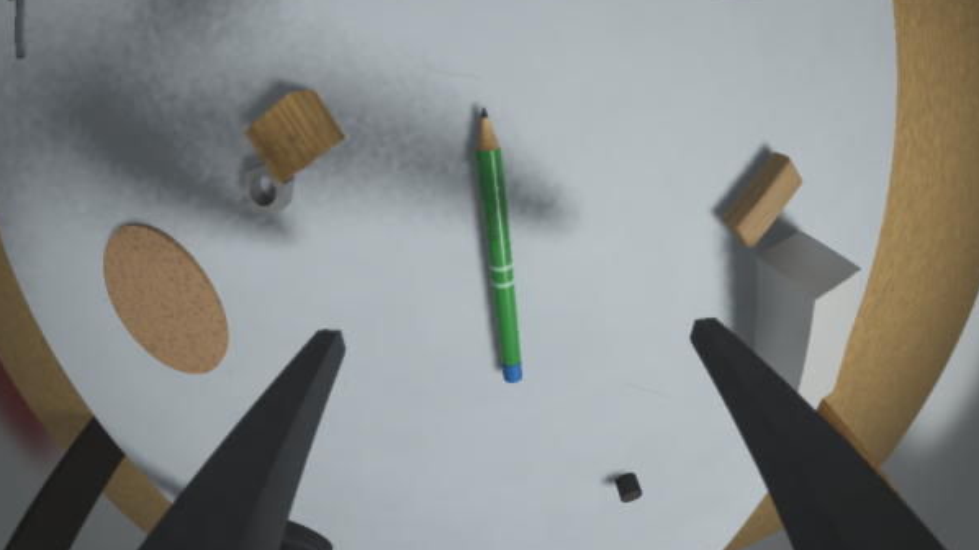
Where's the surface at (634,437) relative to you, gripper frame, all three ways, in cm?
right 8.4, down 13.5, forward 5.3
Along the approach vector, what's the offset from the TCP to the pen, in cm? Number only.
4.6
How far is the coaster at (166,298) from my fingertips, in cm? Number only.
19.0
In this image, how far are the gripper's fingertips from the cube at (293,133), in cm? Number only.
9.9
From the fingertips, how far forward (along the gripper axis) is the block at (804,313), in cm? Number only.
1.8
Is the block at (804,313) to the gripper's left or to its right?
right
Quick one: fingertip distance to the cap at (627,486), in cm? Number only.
20.4
